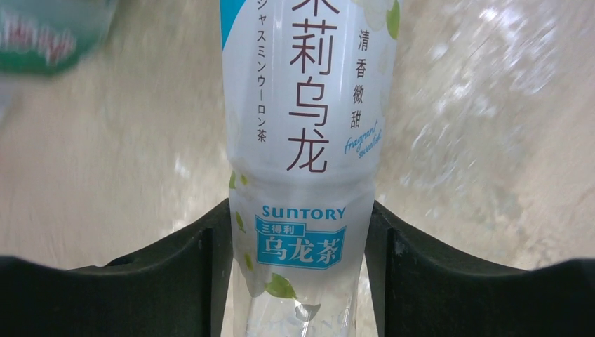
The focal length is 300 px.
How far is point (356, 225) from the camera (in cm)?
11.4
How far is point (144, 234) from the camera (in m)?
0.189
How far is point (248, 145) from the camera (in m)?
0.101
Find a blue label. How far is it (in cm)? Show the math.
Location: (294, 247)
Opposite edges: (256, 239), (341, 250)
Size in pixels = sqrt((341 - 256)**2 + (250 - 239)**2) = 86 px
Actual size ~ 3.2 cm
Distance from the camera = focal length * actual size / size in pixels = 300 * 3.2 / 86 = 11.2 cm
